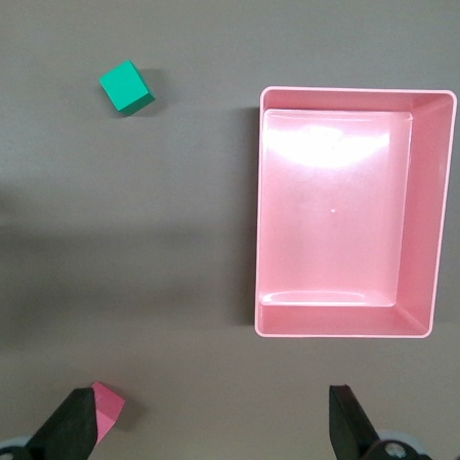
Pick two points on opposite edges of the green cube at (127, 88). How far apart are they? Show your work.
Physical span ≈ 5.0 cm
Opposite edges: (111, 99), (143, 79)
Span in pixels = √((143 − 111)² + (99 − 79)²) = 38 px
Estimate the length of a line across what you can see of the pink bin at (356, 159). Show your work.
Physical span ≈ 25.4 cm
Opposite edges: (259, 211), (443, 215)
Span in pixels = √((443 − 259)² + (215 − 211)²) = 184 px
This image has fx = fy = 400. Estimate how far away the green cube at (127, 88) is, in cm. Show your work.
Depth = focal length × physical span ÷ span in pixels = 400 × 5.0 ÷ 38 = 52.6 cm
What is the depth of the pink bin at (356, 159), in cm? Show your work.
Depth = focal length × physical span ÷ span in pixels = 400 × 25.4 ÷ 184 = 55.2 cm
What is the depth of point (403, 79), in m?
0.566
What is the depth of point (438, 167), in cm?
51.7
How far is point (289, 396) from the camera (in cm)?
66.6
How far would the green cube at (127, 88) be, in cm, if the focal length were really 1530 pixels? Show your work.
Depth = focal length × physical span ÷ span in pixels = 1530 × 5.0 ÷ 38 = 201.3 cm
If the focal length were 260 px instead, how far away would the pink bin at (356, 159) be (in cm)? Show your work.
Depth = focal length × physical span ÷ span in pixels = 260 × 25.4 ÷ 184 = 35.9 cm
